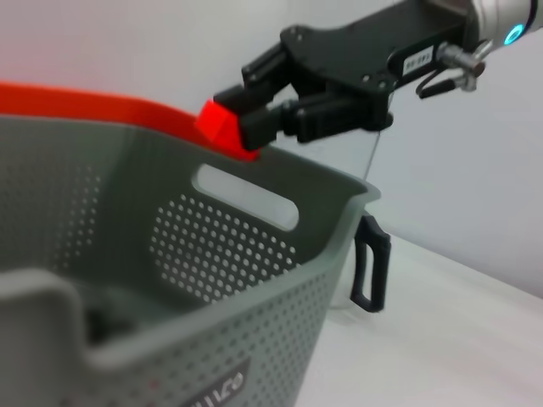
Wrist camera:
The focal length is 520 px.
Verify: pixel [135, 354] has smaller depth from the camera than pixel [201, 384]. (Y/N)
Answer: Y
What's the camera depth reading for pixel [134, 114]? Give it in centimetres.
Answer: 46.3
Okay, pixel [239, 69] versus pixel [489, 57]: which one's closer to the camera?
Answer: pixel [239, 69]
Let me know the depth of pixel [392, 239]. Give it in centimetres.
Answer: 94.6
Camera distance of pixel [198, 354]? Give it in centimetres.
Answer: 22.5
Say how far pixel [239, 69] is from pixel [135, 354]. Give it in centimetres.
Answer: 48.1
